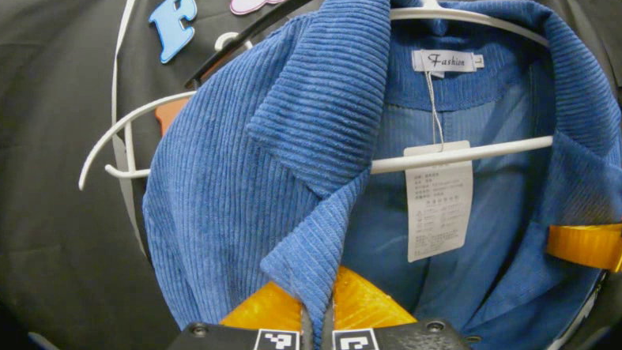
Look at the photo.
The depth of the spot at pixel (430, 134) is 115 mm.
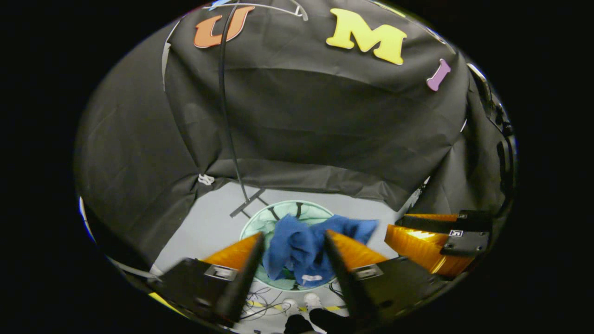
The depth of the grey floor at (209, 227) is 684 mm.
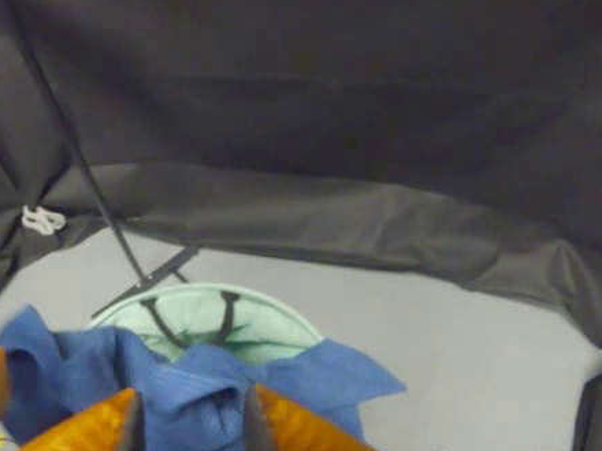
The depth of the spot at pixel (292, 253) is 922 mm.
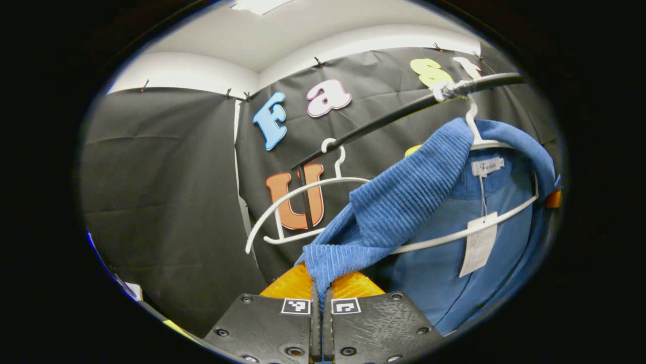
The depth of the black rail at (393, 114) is 173 mm.
